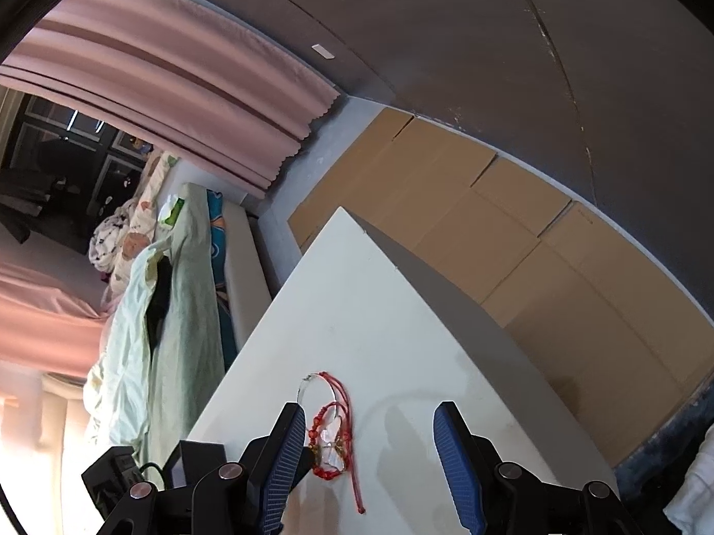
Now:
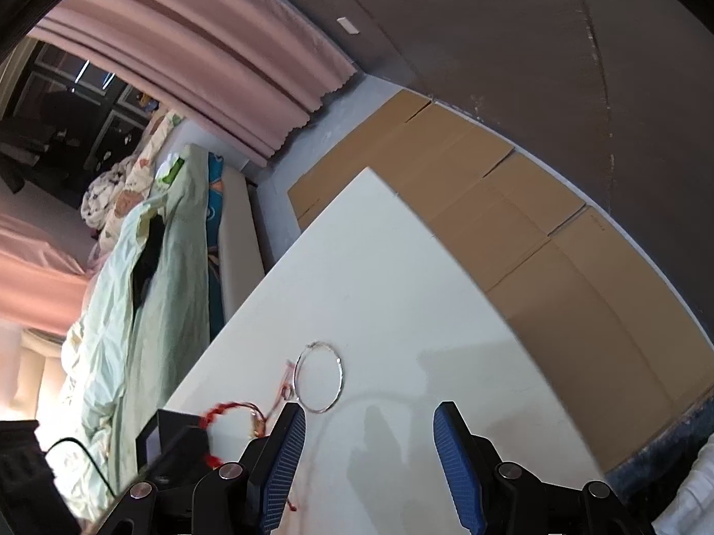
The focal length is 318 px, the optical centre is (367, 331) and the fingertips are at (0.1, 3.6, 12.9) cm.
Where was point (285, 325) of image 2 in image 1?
[287, 355]
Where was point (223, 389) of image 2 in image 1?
[239, 418]
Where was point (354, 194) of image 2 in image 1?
[334, 231]
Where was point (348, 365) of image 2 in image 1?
[351, 389]
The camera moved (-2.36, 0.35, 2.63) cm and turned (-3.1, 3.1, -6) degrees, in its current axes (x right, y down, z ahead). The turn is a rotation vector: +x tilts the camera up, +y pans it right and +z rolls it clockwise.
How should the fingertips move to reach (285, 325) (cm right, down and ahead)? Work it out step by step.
Match in image 1: (287, 355)
Lens distortion: small
With the camera's turn undone = (287, 355) rotated by (3.1, -3.1, 6) degrees = (267, 329)
Disparity in x = 267 - 285 = -18 px
Pixels from centre = 267 - 367 = -100 px
Depth = (focal length · move right - pixels from centre · move ahead) / disparity = (318 · (-2.36) - (-100) · 2.63) / (-18) = (-750.48 - (-263)) / (-18) = -487.48 / (-18) = 27.1 cm
Right of the camera = (x - centre x) · depth / focal length = (285 - 367) · 27.1 / 318 = -7.0 cm
Down from the camera = (y - centre y) · depth / focal length = (325 - 331) · 27.1 / 318 = -0.5 cm
From the fingertips = (right, down, depth) - fingertips = (-7.0, -0.5, 27.1) - (0.1, 3.6, 12.9) = (-7.1, -4.1, 14.2) cm
Would closing now pinch that exact spot? no
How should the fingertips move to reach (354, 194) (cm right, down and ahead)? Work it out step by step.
Match in image 1: (334, 231)
Lens distortion: small
With the camera's turn undone = (334, 231) rotated by (3.1, -3.1, 6) degrees = (328, 207)
Disparity in x = 328 - 354 = -26 px
Pixels from centre = 328 - 367 = -39 px
Depth = (focal length · move right - pixels from centre · move ahead) / disparity = (318 · (-2.36) - (-39) · 2.63) / (-26) = (-750.48 - (-102.57)) / (-26) = -647.91 / (-26) = 24.9 cm
Right of the camera ≈ -1.0 cm
Down from the camera ≈ -11.5 cm
From the fingertips = (right, down, depth) - fingertips = (-1.0, -11.5, 24.9) - (0.1, 3.6, 12.9) = (-1.1, -15.1, 12.0) cm
Would closing now pinch that exact spot? no
